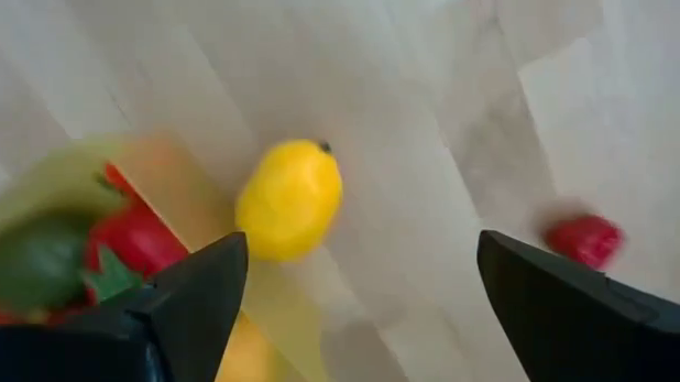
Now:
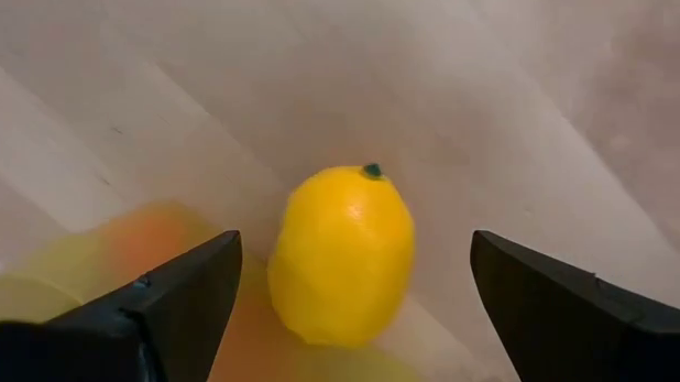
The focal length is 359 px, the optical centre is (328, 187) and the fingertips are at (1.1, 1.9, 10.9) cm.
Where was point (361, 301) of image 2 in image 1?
[301, 220]
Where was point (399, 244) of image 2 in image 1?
[333, 198]
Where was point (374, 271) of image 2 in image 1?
[313, 210]
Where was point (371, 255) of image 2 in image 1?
[314, 201]
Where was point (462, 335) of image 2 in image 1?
[354, 281]
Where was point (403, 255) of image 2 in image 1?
[332, 206]
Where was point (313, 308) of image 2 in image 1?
[267, 221]
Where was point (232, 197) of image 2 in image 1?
[215, 137]
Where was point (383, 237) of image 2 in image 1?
[324, 191]
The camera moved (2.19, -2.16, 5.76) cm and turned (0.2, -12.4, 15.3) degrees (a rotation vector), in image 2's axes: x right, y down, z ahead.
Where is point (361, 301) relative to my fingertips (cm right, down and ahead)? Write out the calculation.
Same point in image 1: (301, 220)
Lens distortion: small
With the camera's turn undone = (301, 220) rotated by (-0.2, 12.4, -15.3) degrees = (388, 217)
Parallax in y = 217 − 301 = -84 px
Pixels from centre = 217 − 187 = 30 px
Depth = (focal length × move down − pixels from centre × move ahead) ÷ parallax = (359 × (-2.16) − 30 × 5.76) ÷ (-84) = (-775.44 − 172.8) ÷ (-84) = -948.24 ÷ (-84) = 11.3 cm
Right of the camera = (x − centre x) × depth ÷ focal length = (361 − 328) × 11.3 ÷ 359 = 1.0 cm
Down from the camera = (y − centre y) × depth ÷ focal length = (301 − 187) × 11.3 ÷ 359 = 3.6 cm
From the fingertips = (right, down, depth) − fingertips = (1.0, 3.6, 11.3) − (1.1, 1.9, 10.9) = (-0.1, 1.7, 0.4) cm
Is that point where the fingertips would close? maybe
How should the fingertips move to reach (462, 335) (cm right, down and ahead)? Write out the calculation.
Same point in image 1: (354, 281)
Lens distortion: small
With the camera's turn undone = (354, 281) rotated by (-0.2, 12.4, -15.3) degrees = (460, 266)
Parallax in y = 266 − 335 = -69 px
Pixels from centre = 266 − 187 = 79 px
Depth = (focal length × move down − pixels from centre × move ahead) ÷ parallax = (359 × (-2.16) − 79 × 5.76) ÷ (-69) = (-775.44 − 455.04) ÷ (-69) = -1230.48 ÷ (-69) = 17.8 cm
Right of the camera = (x − centre x) × depth ÷ focal length = (462 − 328) × 17.8 ÷ 359 = 6.6 cm
Down from the camera = (y − centre y) × depth ÷ focal length = (335 − 187) × 17.8 ÷ 359 = 7.3 cm
From the fingertips = (right, down, depth) − fingertips = (6.6, 7.3, 17.8) − (1.1, 1.9, 10.9) = (5.5, 5.4, 6.9) cm
Is that point where the fingertips would close? no
